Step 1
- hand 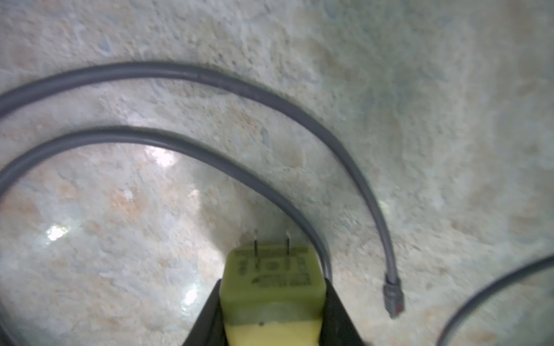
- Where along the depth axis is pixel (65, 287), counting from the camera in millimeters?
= 99
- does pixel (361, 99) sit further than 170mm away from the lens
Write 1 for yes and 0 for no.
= 0
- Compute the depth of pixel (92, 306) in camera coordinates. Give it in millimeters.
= 105
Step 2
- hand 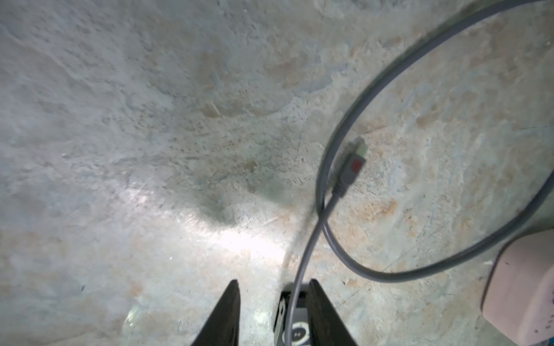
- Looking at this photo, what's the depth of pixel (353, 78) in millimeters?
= 112
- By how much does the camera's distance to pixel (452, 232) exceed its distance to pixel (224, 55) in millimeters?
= 64
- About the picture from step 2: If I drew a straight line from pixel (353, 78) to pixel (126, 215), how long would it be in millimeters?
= 148
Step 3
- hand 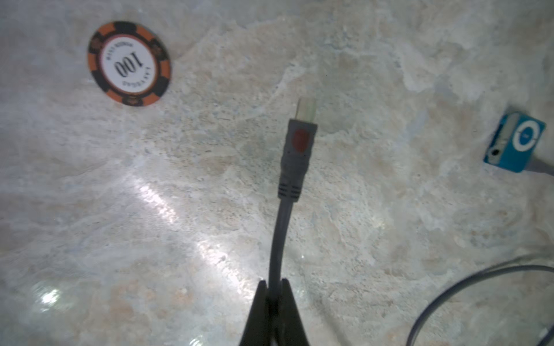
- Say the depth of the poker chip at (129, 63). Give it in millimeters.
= 111
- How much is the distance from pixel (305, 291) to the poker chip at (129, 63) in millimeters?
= 195
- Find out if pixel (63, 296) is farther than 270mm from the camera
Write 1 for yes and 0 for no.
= 0
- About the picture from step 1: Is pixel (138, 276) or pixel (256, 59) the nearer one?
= pixel (256, 59)
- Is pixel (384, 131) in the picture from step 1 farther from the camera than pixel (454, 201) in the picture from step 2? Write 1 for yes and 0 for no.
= 0
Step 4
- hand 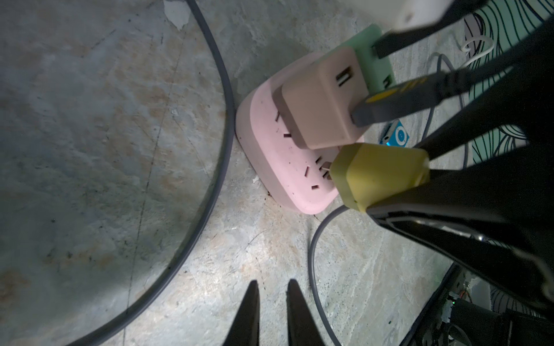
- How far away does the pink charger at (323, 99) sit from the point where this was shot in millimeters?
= 91
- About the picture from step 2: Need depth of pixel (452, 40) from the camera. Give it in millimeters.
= 118
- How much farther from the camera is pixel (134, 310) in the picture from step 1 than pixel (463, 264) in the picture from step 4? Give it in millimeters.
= 25
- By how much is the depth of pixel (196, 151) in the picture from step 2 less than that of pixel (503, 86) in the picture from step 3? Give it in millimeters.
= 55
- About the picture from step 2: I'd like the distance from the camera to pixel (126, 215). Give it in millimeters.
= 107
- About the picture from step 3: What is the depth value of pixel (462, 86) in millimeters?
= 153
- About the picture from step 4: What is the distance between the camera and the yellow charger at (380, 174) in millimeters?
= 98
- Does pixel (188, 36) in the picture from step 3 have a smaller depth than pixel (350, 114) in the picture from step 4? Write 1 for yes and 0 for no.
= 0
